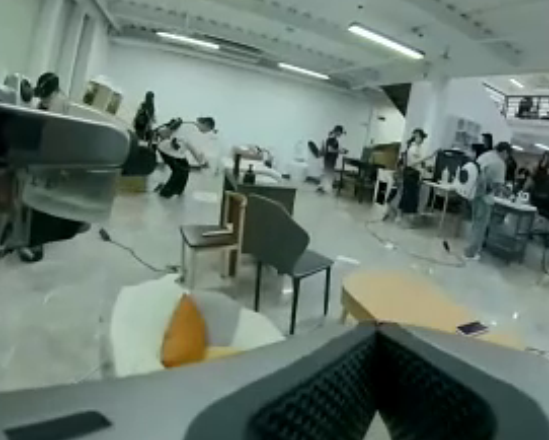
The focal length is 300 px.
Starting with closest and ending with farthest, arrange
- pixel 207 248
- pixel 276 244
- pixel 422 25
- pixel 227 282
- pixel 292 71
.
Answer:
pixel 276 244
pixel 207 248
pixel 227 282
pixel 422 25
pixel 292 71

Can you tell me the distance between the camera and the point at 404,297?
4.981 ft

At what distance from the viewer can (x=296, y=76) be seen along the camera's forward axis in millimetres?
5393

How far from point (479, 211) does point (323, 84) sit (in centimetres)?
370.7

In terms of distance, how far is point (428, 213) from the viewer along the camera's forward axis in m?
4.850

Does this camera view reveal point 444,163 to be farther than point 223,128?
No

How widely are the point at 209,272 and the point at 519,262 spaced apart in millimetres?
3907

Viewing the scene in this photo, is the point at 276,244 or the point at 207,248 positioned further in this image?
the point at 207,248

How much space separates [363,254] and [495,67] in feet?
11.536

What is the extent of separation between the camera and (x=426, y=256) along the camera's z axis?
342.0cm

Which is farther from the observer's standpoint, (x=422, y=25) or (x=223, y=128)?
(x=223, y=128)

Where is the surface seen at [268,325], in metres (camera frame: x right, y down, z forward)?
(-0.047, 0.564, 1.677)

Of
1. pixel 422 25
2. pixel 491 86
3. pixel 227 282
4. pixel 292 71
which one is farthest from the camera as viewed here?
pixel 292 71

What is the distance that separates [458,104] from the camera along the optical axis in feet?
14.070

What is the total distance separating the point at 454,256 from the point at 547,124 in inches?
118.66

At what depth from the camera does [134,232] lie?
135.50 inches

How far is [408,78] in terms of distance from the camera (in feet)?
15.296

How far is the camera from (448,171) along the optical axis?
14.932ft

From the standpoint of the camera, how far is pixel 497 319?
6.862 feet

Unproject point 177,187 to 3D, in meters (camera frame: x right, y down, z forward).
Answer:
(-1.523, -0.478, 4.937)

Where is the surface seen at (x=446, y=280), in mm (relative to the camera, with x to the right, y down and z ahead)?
(1716, 683, 2799)

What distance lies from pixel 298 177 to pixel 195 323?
180.15 inches

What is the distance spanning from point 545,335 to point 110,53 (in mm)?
7745
